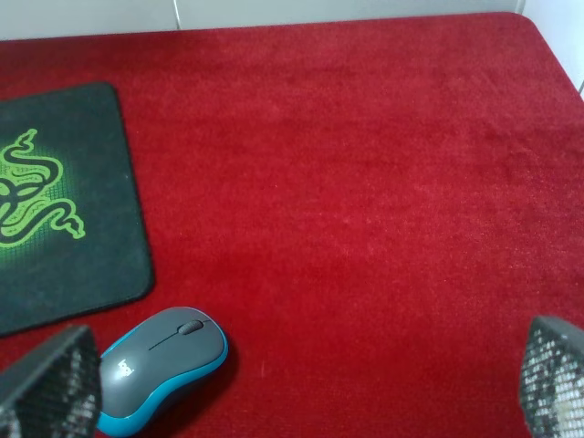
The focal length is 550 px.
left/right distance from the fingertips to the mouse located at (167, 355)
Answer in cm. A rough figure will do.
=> It's 8 cm to the left.
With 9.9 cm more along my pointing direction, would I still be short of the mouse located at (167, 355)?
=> yep
